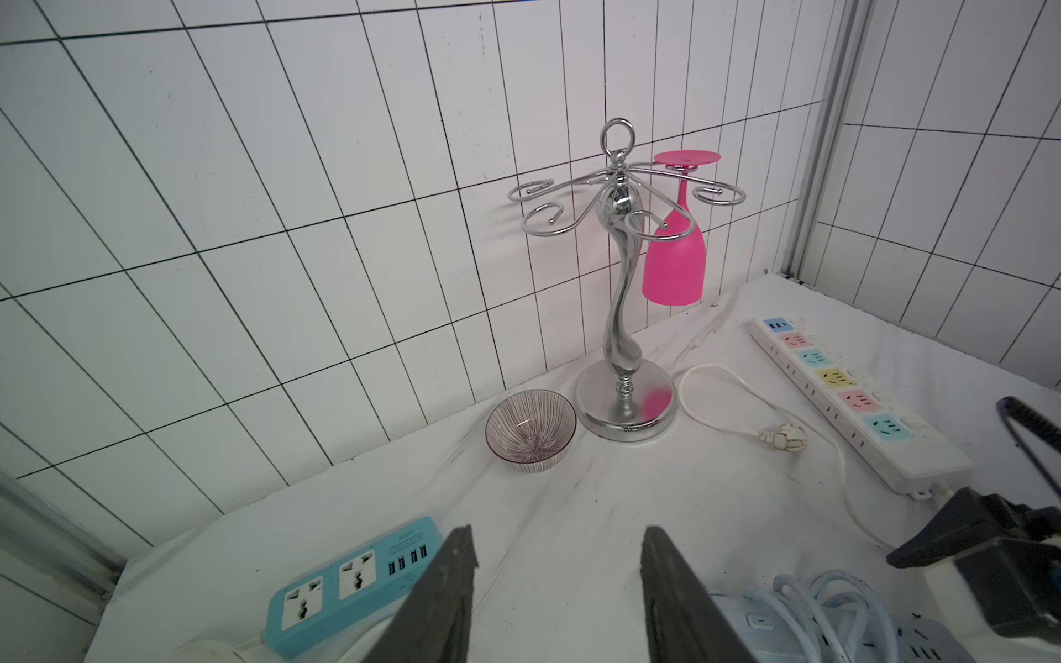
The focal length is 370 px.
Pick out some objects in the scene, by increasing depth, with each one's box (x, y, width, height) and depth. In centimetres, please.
1. blue power strip: [263, 517, 179, 142], 34.5 cm
2. white power strip: [751, 317, 222, 182], 39.6 cm
3. pink wine glass: [642, 150, 79, 156], 47.2 cm
4. ribbed glass bowl: [486, 390, 90, 83], 49.6 cm
5. silver wine glass rack: [508, 118, 238, 324], 52.1 cm

